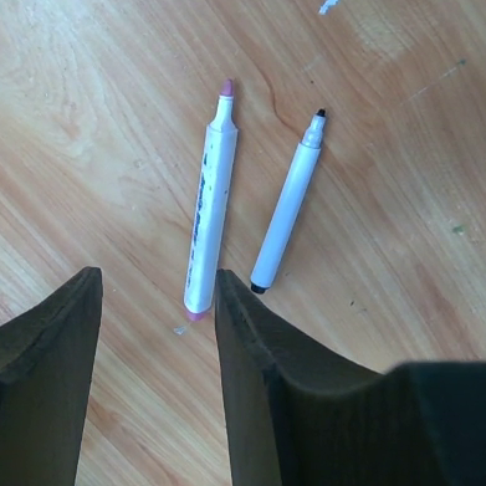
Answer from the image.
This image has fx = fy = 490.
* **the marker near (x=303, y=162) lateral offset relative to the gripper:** 0.057 m to the right
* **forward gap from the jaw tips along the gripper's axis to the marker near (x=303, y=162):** 0.060 m
